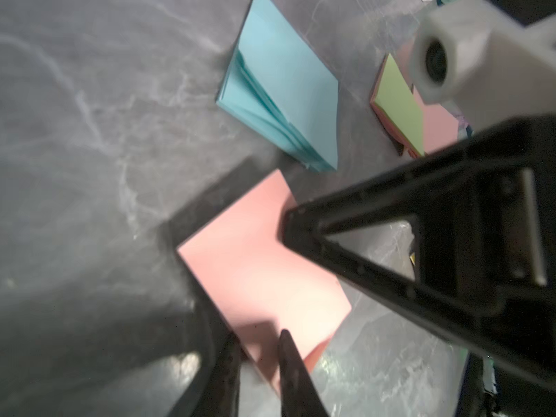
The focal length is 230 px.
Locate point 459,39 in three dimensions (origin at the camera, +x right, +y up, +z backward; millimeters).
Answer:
(71, 62, -96)

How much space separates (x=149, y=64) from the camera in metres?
0.087

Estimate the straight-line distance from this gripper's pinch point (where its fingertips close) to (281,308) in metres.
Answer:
0.014

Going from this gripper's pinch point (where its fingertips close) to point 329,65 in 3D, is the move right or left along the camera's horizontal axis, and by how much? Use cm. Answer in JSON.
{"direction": "right", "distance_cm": 4.2}

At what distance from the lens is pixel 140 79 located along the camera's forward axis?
8.4 cm

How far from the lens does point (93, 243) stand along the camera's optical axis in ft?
0.226

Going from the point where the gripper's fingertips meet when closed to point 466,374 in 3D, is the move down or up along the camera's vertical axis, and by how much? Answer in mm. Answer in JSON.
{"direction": "down", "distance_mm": 123}

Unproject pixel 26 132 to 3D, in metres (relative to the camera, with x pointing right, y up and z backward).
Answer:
(-0.072, 0.020, -0.062)

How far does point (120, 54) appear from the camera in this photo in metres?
0.081

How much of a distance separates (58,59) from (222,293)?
0.089m

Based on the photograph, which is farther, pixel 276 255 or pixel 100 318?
pixel 276 255

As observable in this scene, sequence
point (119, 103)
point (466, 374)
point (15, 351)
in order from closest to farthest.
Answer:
1. point (15, 351)
2. point (119, 103)
3. point (466, 374)

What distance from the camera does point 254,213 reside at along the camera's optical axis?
0.308 feet

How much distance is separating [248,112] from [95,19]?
0.062 m

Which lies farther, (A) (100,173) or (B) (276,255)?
(B) (276,255)

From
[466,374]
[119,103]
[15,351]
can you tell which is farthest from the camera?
[466,374]

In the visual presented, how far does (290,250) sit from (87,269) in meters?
0.069

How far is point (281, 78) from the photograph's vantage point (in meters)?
0.130

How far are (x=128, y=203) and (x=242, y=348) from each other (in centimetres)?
6.7

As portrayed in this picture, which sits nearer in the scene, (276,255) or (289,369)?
(289,369)

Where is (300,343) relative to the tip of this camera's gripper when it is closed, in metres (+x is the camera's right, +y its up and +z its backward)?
(0.016, -0.005, -0.009)

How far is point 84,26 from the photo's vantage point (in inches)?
2.94

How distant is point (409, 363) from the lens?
194 millimetres

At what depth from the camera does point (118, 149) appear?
0.077m

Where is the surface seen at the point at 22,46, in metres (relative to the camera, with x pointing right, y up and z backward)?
(-0.075, 0.045, -0.064)

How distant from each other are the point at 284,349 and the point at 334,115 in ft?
0.445

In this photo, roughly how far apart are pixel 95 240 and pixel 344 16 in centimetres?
23.0
